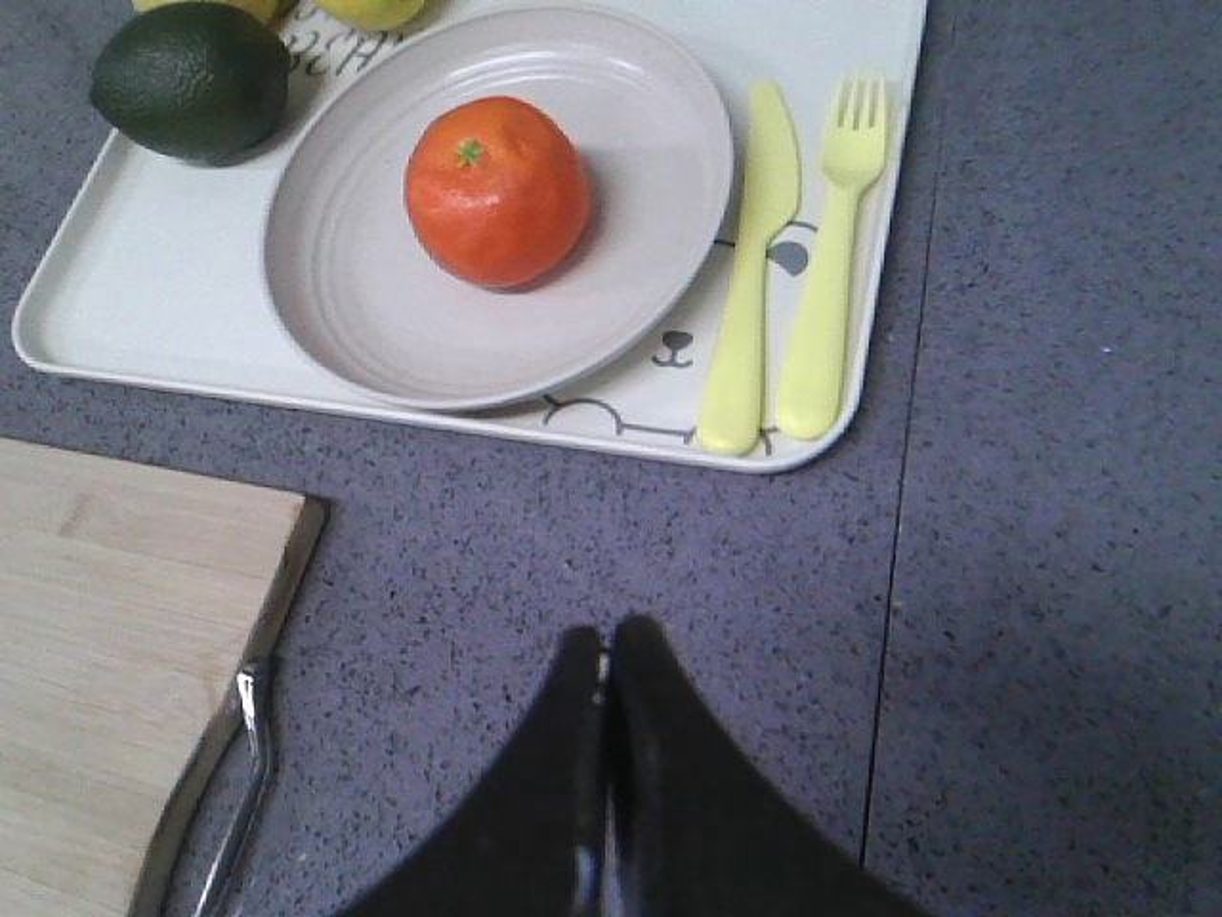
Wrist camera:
- I'm about to grab the orange. How wide is it (millimetres)? Just the number.
= 67
- The tray and the yellow knife: which of them is farther from the lens?
= tray
- Using depth, how far is the plate at (x=631, y=247) from the cutting board at (x=96, y=669) (millimetres)? Just the number.
= 257
- What distance separates the orange at (x=497, y=193) from the yellow knife at (x=743, y=287) (millimetres)? Just the number.
= 100
